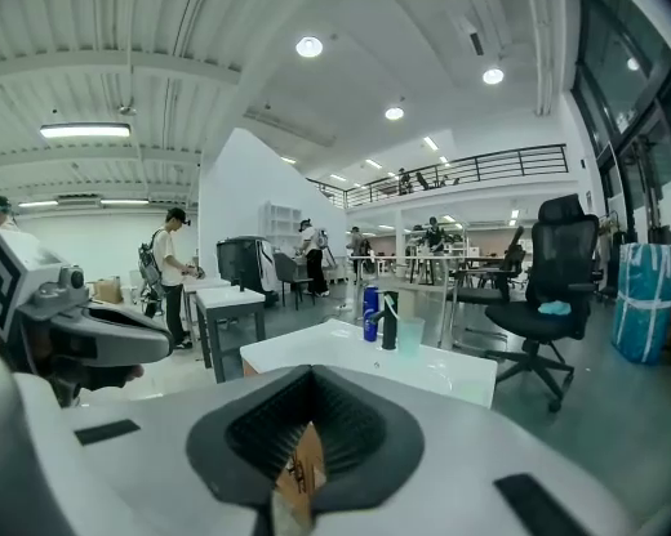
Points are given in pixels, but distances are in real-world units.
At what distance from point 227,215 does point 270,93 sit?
160.47 inches

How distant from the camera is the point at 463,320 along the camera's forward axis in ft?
6.736

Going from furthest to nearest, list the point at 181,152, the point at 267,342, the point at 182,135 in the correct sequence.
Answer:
1. the point at 181,152
2. the point at 182,135
3. the point at 267,342

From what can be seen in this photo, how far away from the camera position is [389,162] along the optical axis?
6.738 metres

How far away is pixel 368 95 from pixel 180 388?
6.959 metres

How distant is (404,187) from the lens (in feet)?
19.863

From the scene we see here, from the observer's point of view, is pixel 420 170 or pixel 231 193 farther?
pixel 420 170

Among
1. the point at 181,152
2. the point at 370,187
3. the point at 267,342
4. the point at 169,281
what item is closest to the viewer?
the point at 267,342

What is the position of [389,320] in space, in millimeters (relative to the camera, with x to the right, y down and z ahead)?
(153, 148, 540)

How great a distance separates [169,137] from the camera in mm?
1847

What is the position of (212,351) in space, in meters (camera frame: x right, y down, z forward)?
(-0.754, 0.522, 1.015)

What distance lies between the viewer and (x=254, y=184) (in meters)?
3.268

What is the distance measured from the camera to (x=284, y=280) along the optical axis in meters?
2.568

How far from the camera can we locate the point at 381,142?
233.31 inches

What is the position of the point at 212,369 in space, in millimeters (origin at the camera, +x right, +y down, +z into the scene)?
(-1155, 975, 1519)

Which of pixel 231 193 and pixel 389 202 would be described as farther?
pixel 389 202

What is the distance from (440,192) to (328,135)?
14.319 feet

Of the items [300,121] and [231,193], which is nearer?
[231,193]

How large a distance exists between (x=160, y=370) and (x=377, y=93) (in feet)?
23.177

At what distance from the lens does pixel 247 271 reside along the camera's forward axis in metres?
2.387

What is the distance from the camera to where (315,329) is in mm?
714

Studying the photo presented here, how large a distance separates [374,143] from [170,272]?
22.891 feet

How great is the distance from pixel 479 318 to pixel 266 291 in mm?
2790
